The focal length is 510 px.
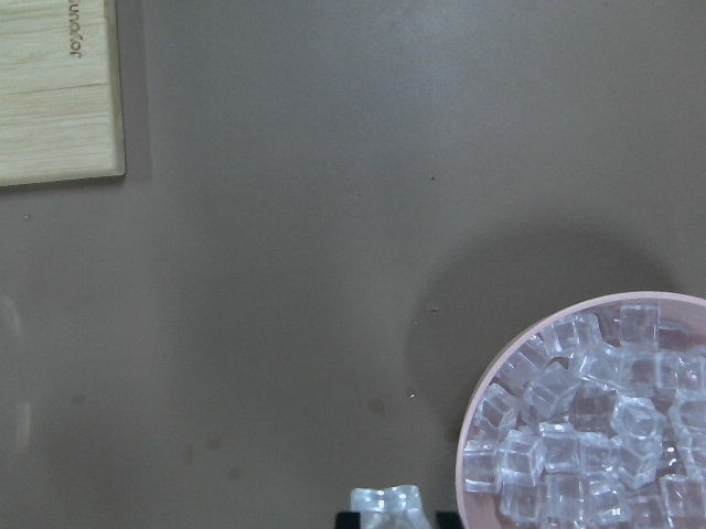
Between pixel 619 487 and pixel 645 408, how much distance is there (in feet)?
0.159

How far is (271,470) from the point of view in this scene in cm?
37.7

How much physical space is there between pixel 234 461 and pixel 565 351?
0.247 metres

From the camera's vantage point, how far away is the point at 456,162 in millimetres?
368

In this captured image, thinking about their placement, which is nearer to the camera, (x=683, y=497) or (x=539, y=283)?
(x=683, y=497)

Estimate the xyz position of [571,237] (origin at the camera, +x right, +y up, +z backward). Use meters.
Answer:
(0.155, 0.018, -0.363)

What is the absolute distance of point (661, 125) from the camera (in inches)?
14.11

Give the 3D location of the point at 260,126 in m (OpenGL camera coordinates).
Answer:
(-0.069, 0.102, -0.379)

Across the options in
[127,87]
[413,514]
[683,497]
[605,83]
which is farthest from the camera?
[127,87]

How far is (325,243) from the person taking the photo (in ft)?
1.231

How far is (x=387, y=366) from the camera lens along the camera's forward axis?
0.371m

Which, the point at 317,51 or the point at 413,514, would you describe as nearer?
the point at 413,514

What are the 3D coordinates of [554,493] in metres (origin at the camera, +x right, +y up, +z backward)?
(0.117, -0.135, -0.298)

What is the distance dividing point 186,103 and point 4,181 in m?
0.147

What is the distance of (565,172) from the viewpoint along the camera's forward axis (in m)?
0.363

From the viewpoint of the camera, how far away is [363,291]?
0.373 meters

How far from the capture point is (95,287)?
0.387 metres

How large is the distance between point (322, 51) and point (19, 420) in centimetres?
36.4

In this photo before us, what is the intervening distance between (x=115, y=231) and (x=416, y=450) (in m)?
0.277

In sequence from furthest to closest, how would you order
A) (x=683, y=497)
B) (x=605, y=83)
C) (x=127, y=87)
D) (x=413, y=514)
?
(x=127, y=87) > (x=605, y=83) > (x=683, y=497) > (x=413, y=514)

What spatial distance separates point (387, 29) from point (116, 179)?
232mm

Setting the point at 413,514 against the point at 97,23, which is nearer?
the point at 413,514

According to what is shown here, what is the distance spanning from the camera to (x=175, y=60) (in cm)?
38.4
